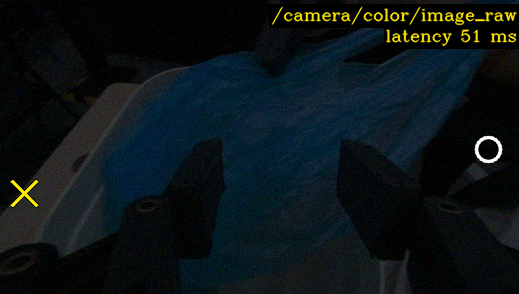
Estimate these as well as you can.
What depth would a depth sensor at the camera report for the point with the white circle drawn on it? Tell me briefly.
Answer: Roughly 0.442 metres from the viewpoint.
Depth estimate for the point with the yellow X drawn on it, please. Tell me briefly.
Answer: Estimated at 0.493 metres.
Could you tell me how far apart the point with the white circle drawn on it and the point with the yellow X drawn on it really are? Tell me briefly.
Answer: roughly 0.832 metres
